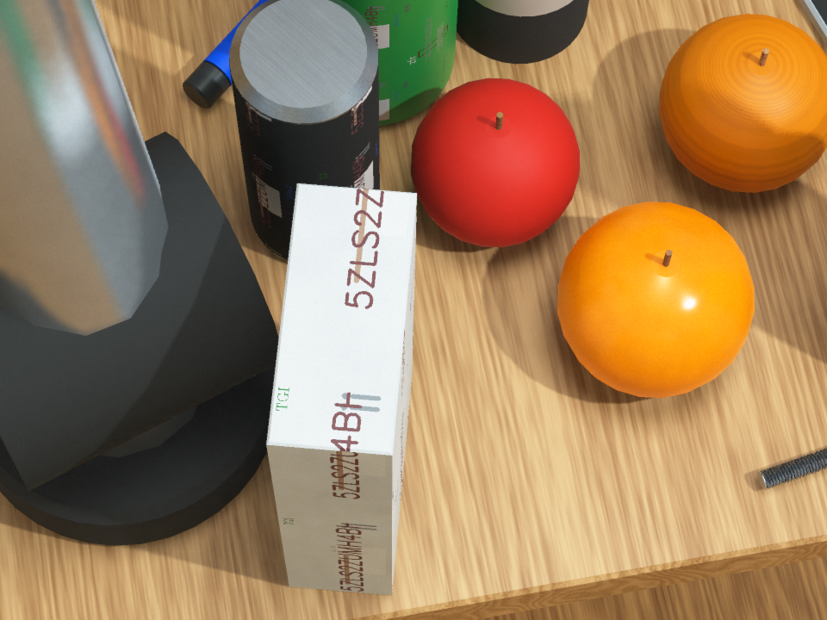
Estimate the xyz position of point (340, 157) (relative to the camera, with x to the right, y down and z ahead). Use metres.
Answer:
(-0.027, -0.056, 0.803)

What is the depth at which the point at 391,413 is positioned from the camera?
0.688 m

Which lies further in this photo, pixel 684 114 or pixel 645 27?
pixel 645 27

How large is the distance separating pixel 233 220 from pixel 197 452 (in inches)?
4.61

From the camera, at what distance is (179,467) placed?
0.822 m

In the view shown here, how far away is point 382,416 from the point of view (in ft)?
2.256

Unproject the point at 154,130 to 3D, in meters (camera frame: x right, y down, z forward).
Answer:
(-0.108, -0.075, 0.914)

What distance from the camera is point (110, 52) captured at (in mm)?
696

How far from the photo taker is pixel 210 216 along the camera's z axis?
29.43 inches

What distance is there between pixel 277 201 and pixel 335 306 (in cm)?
14.4

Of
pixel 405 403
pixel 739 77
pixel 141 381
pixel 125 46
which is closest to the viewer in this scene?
pixel 141 381

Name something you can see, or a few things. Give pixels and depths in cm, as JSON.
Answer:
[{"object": "box", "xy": [344, 386], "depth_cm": 69.1}]

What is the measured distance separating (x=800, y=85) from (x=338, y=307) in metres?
0.247

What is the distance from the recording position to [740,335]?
0.832 meters

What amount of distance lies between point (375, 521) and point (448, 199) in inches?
6.15

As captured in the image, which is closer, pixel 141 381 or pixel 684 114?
pixel 141 381

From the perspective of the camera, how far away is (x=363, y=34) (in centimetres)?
78.0

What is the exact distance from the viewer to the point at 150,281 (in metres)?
0.740
